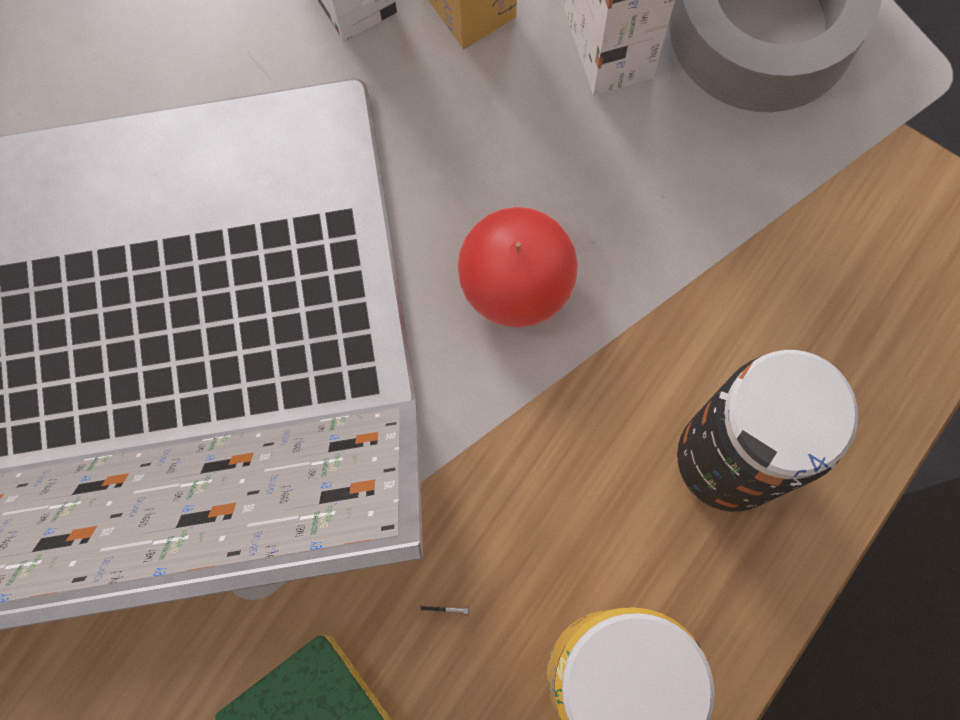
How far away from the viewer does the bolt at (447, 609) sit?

63.1cm.

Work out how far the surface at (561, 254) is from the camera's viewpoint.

62.1cm.

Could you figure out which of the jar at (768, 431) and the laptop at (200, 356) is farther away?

The laptop.

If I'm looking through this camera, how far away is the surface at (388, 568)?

64.0cm.

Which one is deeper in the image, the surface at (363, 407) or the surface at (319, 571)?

The surface at (363, 407).

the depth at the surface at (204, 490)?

56.3cm.

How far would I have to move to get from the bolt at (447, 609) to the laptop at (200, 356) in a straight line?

19.8cm.

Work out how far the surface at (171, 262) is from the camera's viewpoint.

66.8cm.

